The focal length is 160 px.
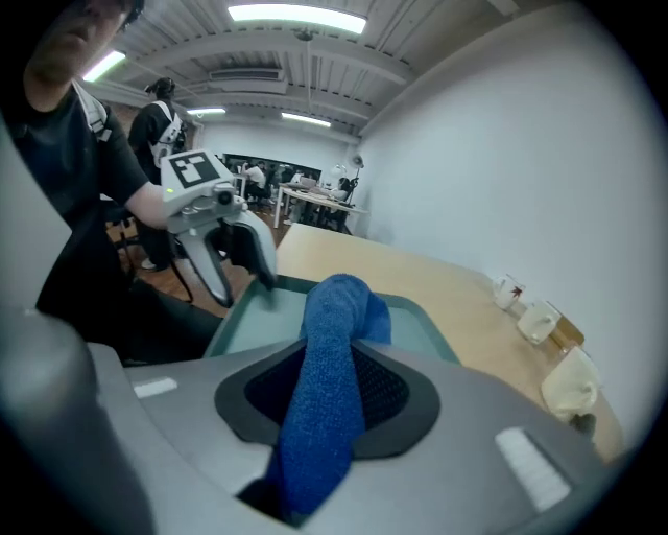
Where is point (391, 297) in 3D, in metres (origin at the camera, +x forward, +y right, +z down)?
(0.222, 0.089, 0.053)

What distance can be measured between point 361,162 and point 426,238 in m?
0.915

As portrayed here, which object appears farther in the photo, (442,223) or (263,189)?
(263,189)

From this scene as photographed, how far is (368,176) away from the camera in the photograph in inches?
106.45

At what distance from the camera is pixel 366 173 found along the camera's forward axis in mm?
2836

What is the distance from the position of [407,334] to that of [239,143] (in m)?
5.875

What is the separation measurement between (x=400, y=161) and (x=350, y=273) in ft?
6.962

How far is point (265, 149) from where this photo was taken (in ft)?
12.843

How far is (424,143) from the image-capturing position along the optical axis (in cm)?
127.4

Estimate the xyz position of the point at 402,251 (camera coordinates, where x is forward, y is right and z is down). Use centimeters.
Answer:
(51.2, 24.1, -3.6)

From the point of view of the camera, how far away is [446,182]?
102.0cm

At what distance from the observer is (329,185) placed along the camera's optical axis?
14.916ft

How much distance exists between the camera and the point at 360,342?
3.82 inches

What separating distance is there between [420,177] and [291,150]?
4187 mm

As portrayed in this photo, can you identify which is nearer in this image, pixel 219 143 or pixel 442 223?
pixel 442 223

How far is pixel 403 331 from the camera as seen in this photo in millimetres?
183

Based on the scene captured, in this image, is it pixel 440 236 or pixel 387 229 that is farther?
pixel 387 229

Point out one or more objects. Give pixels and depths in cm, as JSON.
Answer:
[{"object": "cloth", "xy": [331, 323], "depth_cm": 10.5}, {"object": "tray", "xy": [419, 319], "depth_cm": 20.8}]
